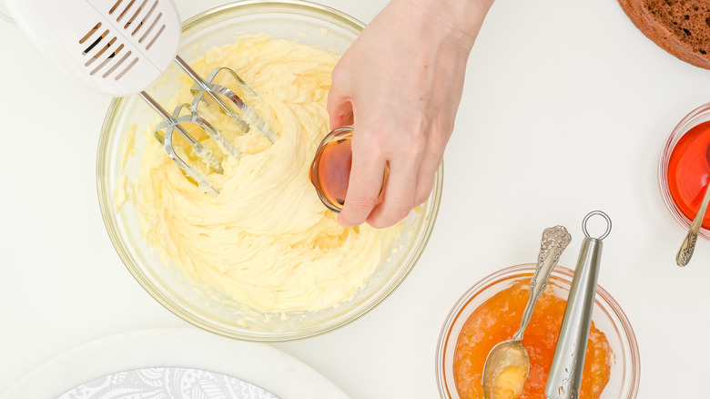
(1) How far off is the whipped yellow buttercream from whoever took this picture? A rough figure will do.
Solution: 48 cm.
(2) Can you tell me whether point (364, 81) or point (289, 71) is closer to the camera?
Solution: Point (364, 81).
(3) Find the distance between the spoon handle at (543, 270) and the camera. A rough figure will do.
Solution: 48 cm.
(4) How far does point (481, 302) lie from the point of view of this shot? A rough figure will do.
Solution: 51 cm.
